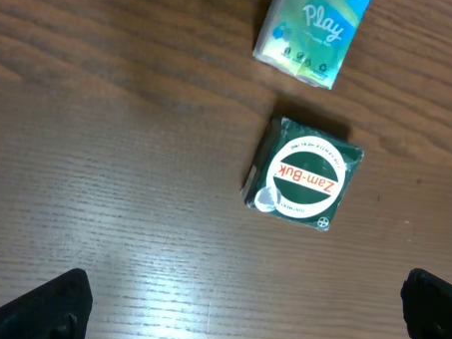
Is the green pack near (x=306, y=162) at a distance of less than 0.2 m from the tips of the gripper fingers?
yep
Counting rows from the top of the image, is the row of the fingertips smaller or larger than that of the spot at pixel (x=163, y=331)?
smaller
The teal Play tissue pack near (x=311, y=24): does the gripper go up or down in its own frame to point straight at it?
up
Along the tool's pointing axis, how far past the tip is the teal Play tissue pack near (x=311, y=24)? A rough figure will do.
about 13 cm
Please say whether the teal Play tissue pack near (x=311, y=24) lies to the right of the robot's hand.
yep
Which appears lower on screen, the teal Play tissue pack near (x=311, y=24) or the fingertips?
the fingertips
